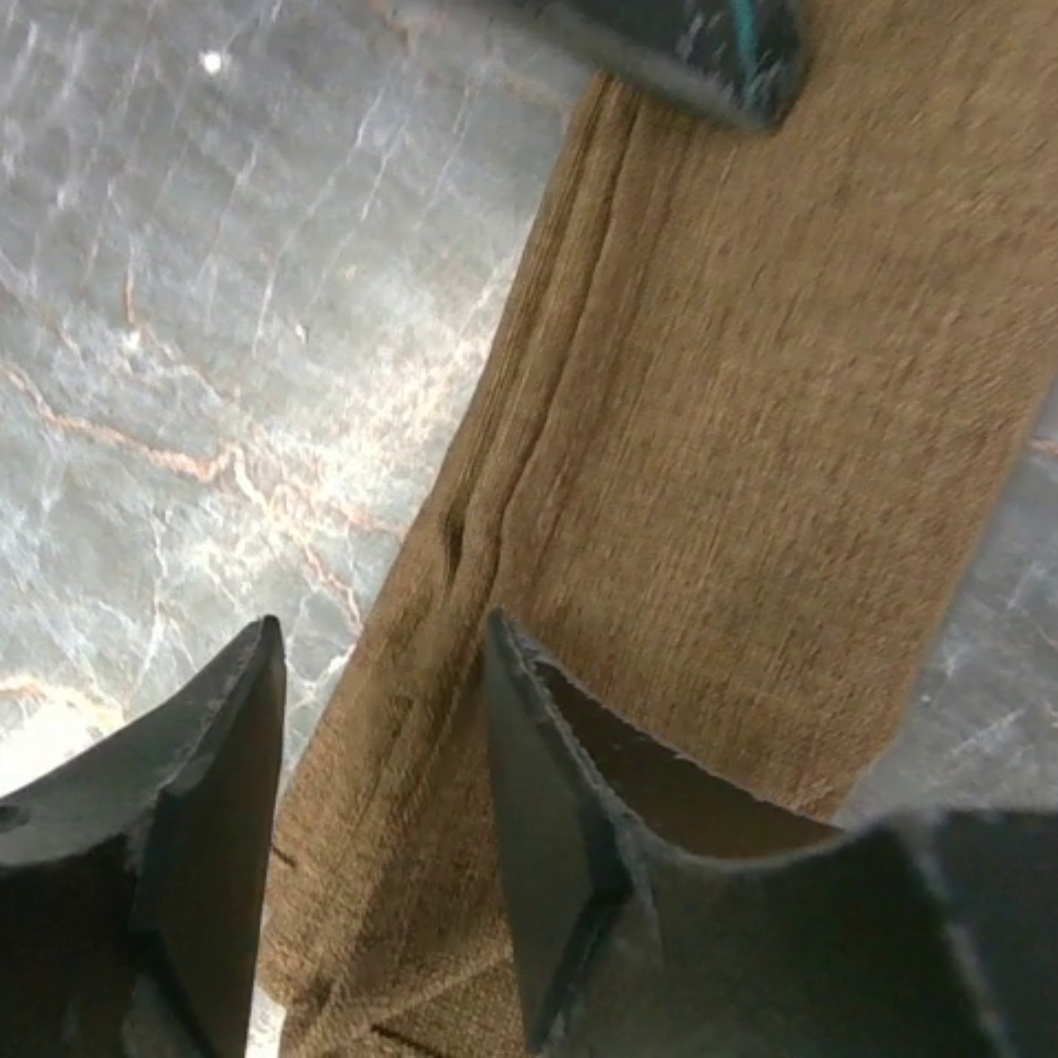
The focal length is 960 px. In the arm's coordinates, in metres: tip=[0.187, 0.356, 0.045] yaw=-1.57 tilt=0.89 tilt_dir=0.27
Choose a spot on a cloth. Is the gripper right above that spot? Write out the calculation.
Cloth: at (799, 303)
Spot straight below the gripper: (429, 619)
Gap right in the image: about 0.062 m
Gap up in the image: about 0.053 m
Image right, in the arm's axes = (cos(yaw), sin(yaw)) = (cos(-1.57), sin(-1.57)) = (0.001, -1.000)
Image up, in the arm's axes = (-sin(yaw), cos(yaw)) = (1.000, 0.001)
Move = gap right * image right + gap up * image up = 0.062 * (0.001, -1.000) + 0.053 * (1.000, 0.001) = (0.053, -0.062) m
New position = tip + move = (0.187, 0.356) + (0.053, -0.062) = (0.240, 0.294) m
Length of the move = sqrt(0.053^2 + (-0.062)^2) = 0.082 m
Lined up (within 0.02 m)? 0.082 >= 0.02, so no
